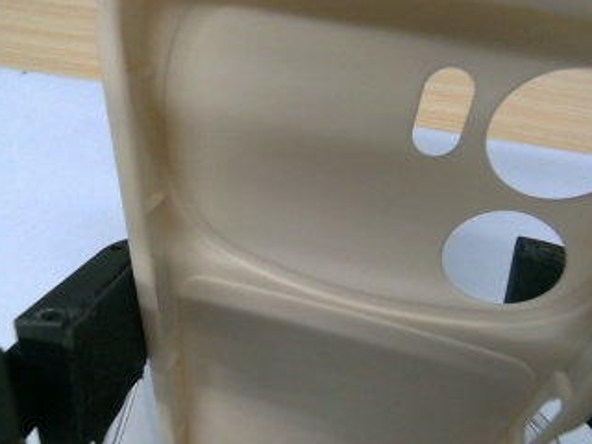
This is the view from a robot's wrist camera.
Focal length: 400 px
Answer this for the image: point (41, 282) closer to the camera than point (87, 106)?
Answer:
yep
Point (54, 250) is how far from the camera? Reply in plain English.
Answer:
Point (54, 250) lies at roughly 18.5 cm from the camera.
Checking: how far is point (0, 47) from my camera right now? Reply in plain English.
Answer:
The range from the camera to point (0, 47) is 23.0 cm.
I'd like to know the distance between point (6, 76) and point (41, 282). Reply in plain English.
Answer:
Between point (6, 76) and point (41, 282), the distance is 12.5 cm.
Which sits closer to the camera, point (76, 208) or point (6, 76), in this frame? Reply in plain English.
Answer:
Looking at point (76, 208) and point (6, 76), the camera sits closer to point (76, 208).
